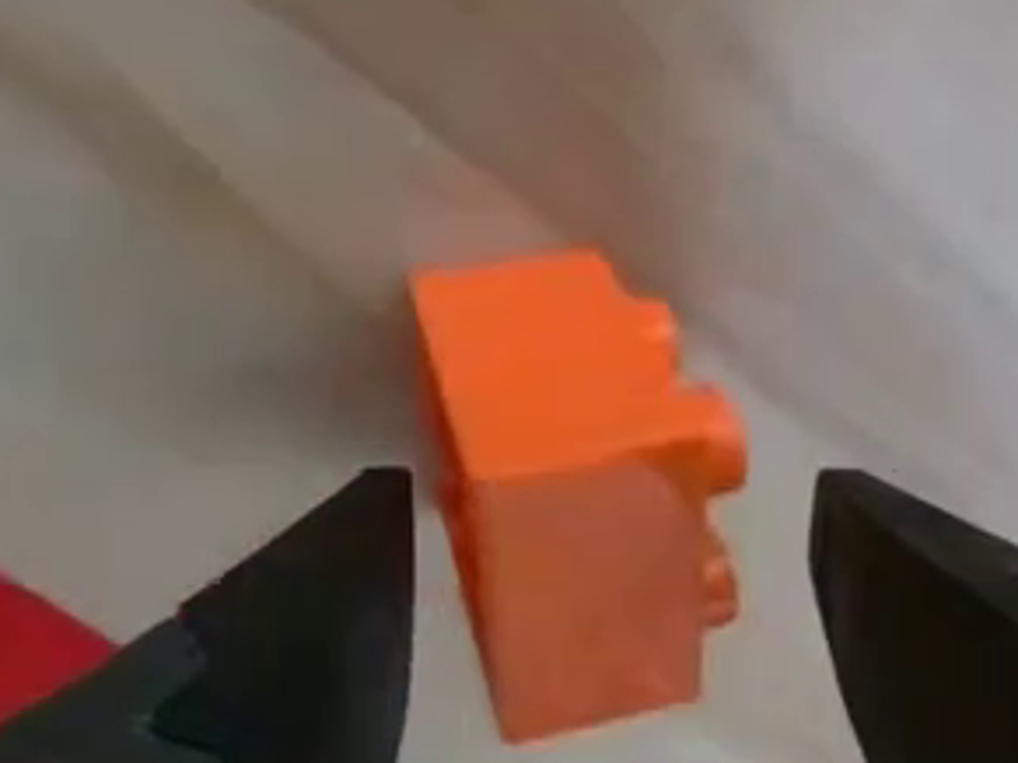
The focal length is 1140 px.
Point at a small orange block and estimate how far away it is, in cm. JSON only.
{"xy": [554, 446], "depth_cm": 9.3}
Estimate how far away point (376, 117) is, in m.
0.104
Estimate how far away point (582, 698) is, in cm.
10.3
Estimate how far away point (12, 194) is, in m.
0.099
